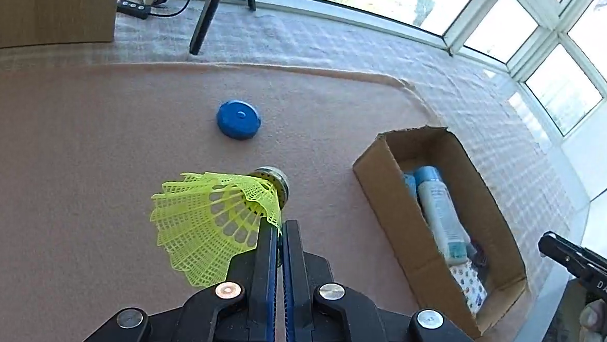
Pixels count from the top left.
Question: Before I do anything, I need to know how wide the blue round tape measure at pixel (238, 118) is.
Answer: 4.9 centimeters

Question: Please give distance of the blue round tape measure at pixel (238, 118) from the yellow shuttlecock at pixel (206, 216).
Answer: 22.0 centimeters

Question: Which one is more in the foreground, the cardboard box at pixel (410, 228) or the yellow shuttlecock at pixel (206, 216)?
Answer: The yellow shuttlecock

